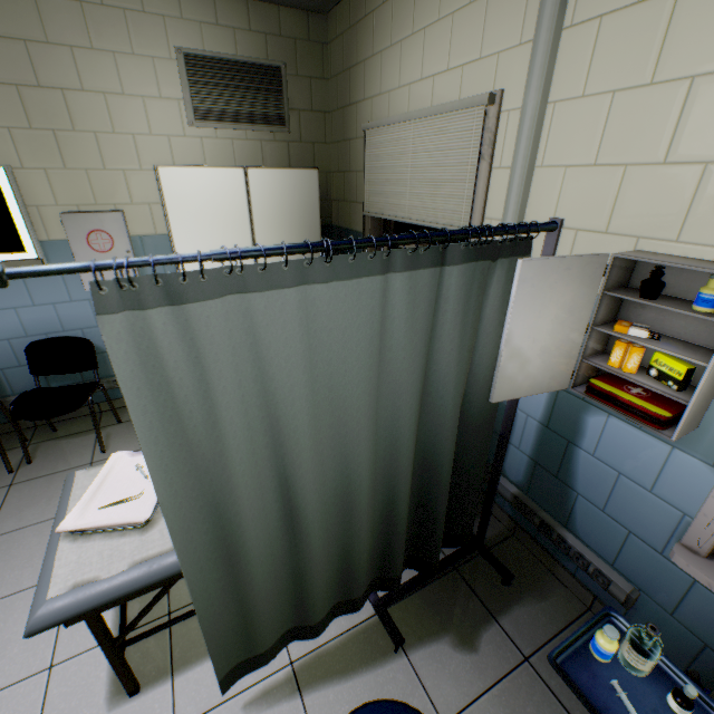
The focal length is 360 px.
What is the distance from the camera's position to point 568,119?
152 cm

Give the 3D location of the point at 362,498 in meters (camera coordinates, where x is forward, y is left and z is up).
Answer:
(1.39, -0.02, -0.55)

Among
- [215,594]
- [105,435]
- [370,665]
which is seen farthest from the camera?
[105,435]

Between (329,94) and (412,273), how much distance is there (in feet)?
10.2

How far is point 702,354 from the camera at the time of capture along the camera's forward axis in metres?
1.22

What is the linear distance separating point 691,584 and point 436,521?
1030mm

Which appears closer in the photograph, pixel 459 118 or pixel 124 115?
pixel 459 118

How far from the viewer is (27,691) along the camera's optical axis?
1590mm

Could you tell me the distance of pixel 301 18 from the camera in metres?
2.98

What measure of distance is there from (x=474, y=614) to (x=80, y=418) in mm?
3644

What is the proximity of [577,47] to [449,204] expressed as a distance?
86 cm

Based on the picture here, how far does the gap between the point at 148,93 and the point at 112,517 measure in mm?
3010

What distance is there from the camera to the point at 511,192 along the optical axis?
5.83 feet

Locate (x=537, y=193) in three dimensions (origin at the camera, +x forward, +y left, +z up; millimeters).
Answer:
(1713, -864, 784)

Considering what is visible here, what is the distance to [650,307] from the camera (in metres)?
1.39

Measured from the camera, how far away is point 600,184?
4.80 feet

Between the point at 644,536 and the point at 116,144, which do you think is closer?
the point at 644,536

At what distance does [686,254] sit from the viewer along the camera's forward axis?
1267 mm

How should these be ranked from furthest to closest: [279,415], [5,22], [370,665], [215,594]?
[5,22]
[370,665]
[215,594]
[279,415]

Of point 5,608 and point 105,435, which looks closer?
point 5,608

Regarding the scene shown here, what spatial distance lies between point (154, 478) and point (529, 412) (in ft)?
6.07

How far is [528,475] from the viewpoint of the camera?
2115 millimetres

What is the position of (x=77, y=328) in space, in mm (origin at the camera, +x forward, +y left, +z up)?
(3125, 2446, 249)
